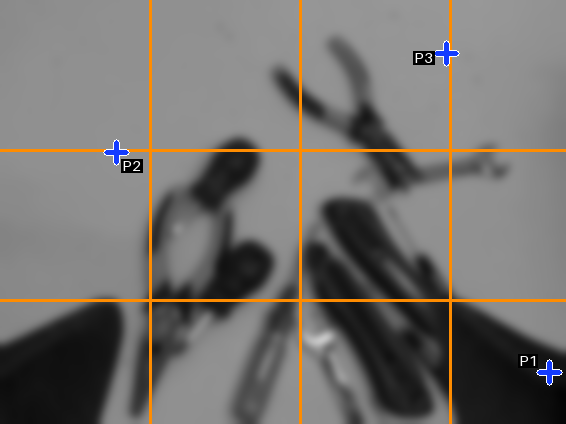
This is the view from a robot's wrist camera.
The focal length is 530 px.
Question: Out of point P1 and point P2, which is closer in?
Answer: Weighing point P1 against point P2 for camera distance, the nearer is point P1.

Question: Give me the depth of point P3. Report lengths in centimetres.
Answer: The range from the camera to point P3 is 53.9 centimetres.

